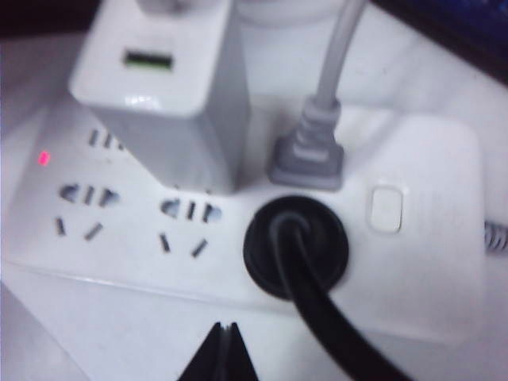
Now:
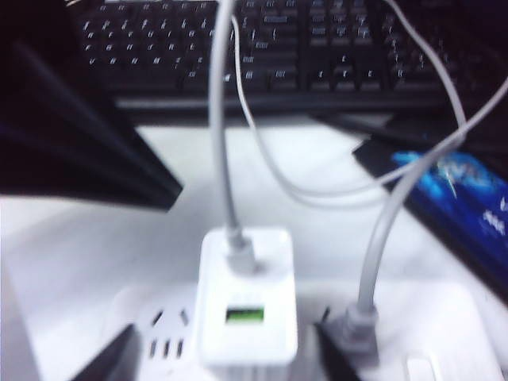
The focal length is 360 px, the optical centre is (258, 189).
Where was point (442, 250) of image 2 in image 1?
[413, 40]
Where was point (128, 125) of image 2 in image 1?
moved
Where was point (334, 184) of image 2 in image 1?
out of view
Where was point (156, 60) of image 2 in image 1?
out of view
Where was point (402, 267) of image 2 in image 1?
[373, 69]
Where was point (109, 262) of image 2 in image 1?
[30, 152]
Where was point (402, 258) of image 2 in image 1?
[372, 59]
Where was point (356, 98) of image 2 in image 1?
out of view
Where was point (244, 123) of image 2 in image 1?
out of view
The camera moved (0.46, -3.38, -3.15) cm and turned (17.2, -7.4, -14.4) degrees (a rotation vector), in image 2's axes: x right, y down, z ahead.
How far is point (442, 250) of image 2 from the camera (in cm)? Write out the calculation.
In image 1: (413, 40)
Lens distortion: small
With the camera's turn undone = (413, 40) rotated by (-17.2, 7.4, 14.4) degrees = (480, 197)
Parallax in y = 197 - 250 = -53 px
Pixels from centre = 197 - 189 = 8 px
Depth = (focal length * move down - pixels from centre * move ahead) / parallax = (360 * (-3.38) - 8 * (-3.15)) / (-53) = (-1216.8 - (-25.2)) / (-53) = -1191.6 / (-53) = 22.5 cm
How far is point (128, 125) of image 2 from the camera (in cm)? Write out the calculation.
In image 1: it moved, so can't triangulate
Depth by eye ~ 12.4 cm
